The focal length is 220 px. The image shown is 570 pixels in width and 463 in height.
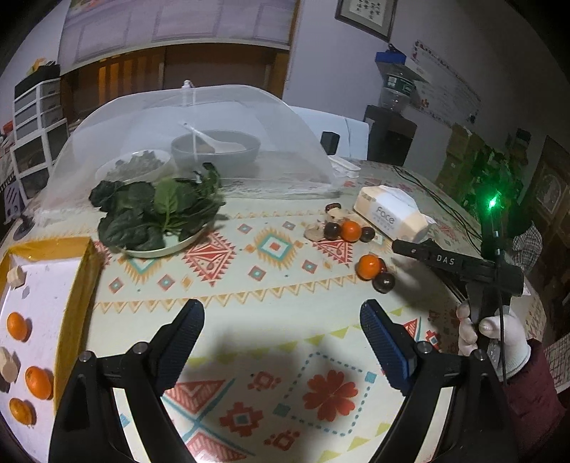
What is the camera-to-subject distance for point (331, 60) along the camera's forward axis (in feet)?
3.449

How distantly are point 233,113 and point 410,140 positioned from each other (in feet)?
4.927

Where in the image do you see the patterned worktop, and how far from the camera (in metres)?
(271,285), 0.257 metres

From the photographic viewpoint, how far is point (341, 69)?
1.110 metres

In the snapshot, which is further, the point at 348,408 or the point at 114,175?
the point at 114,175

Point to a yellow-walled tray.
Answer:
(77, 303)

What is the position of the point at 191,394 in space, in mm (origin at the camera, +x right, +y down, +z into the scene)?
(-80, 134, 146)

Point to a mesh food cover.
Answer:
(192, 142)

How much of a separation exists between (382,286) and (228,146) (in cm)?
40.7

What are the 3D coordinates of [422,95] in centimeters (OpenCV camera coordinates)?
(128.3, -134.3, 136.7)

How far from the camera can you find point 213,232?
0.312 meters

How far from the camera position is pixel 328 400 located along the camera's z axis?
0.161 meters

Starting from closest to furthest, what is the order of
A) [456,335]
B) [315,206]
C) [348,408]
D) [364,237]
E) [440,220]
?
1. [348,408]
2. [456,335]
3. [364,237]
4. [315,206]
5. [440,220]

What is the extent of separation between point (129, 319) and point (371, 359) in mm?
266

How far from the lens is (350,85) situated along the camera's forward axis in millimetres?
1209

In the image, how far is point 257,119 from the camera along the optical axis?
401mm

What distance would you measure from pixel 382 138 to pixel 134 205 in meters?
1.534

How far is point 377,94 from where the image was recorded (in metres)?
1.292

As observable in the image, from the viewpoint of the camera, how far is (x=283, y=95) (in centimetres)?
116.9

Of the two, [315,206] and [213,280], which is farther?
[315,206]
